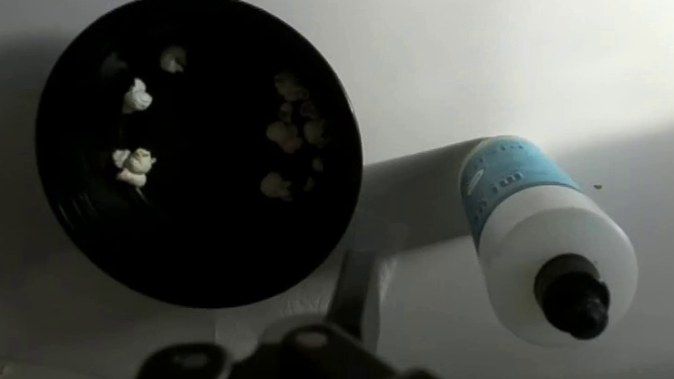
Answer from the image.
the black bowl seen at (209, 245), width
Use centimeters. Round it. 18
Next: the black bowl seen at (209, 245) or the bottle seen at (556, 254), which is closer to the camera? bottle
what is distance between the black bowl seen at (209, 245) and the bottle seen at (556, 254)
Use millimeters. 258
